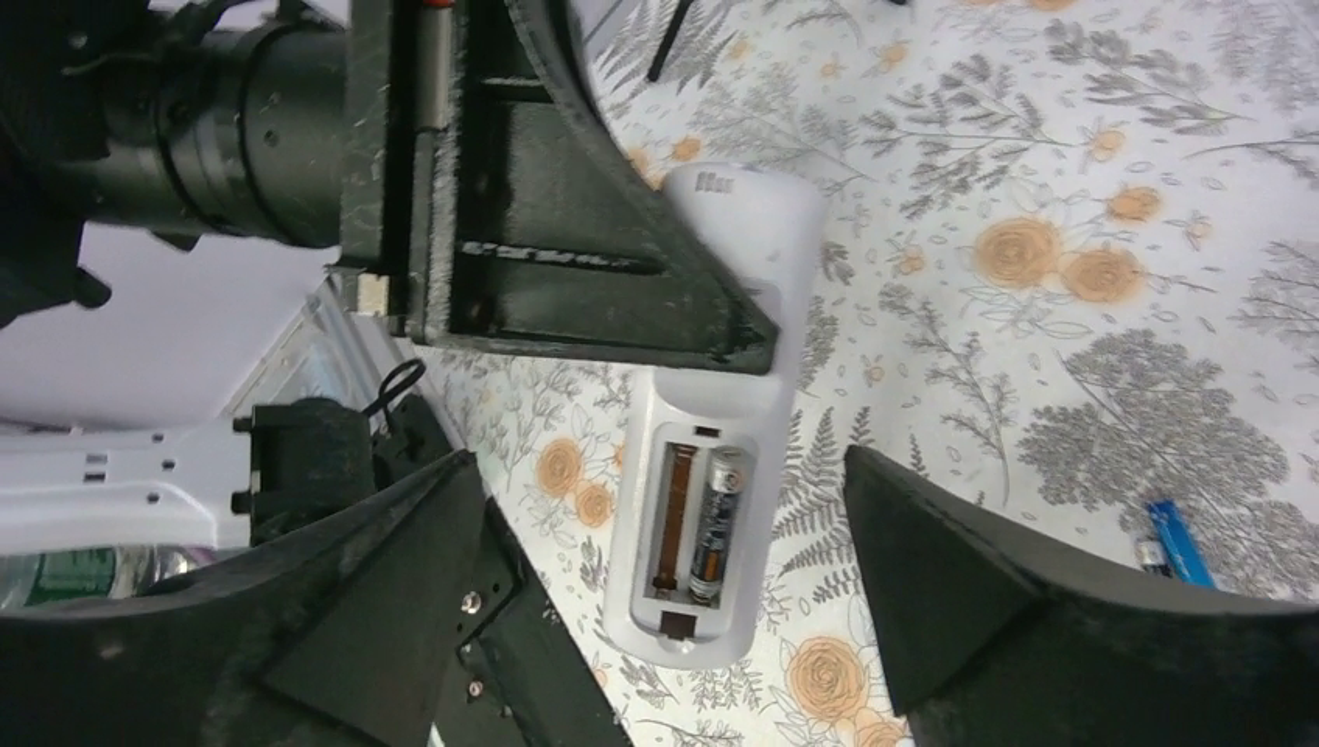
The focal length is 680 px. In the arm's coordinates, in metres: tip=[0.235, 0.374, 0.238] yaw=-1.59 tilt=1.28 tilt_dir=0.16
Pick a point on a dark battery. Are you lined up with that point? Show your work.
Dark battery: at (725, 478)
Going straight down, the gripper lands at: (731, 490)
Offset right in the picture ≈ -0.001 m
Offset up in the picture ≈ 0.003 m
Picture right, in the arm's axes = (cos(yaw), sin(yaw)) = (cos(-1.59), sin(-1.59)) = (-0.019, -1.000)
Picture up, in the arm's axes = (-sin(yaw), cos(yaw)) = (1.000, -0.019)
Move = offset right · picture right + offset up · picture up = -0.001 · (-0.019, -1.000) + 0.003 · (1.000, -0.019) = (0.003, 0.001) m
Target = tip + move = (0.235, 0.374) + (0.003, 0.001) = (0.238, 0.375) m
Length of the move = √(0.003² + 0.001²) = 0.003 m
Lined up (within 0.02 m)? 0.003 < 0.02, so yes
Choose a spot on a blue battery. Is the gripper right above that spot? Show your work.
Blue battery: at (1179, 545)
Going straight down, the gripper lands at: (731, 490)
Offset right in the picture ≈ 0.113 m
Offset up in the picture ≈ -0.004 m
Picture right, in the arm's axes = (cos(yaw), sin(yaw)) = (cos(-1.59), sin(-1.59)) = (-0.019, -1.000)
Picture up, in the arm's axes = (-sin(yaw), cos(yaw)) = (1.000, -0.019)
Move = offset right · picture right + offset up · picture up = 0.113 · (-0.019, -1.000) + (-0.004) · (1.000, -0.019) = (-0.006, -0.113) m
Target = tip + move = (0.235, 0.374) + (-0.006, -0.113) = (0.229, 0.261) m
Length of the move = √((-0.006)² + (-0.113)²) = 0.113 m
Lined up (within 0.02 m)? 0.113 ≥ 0.02, so no
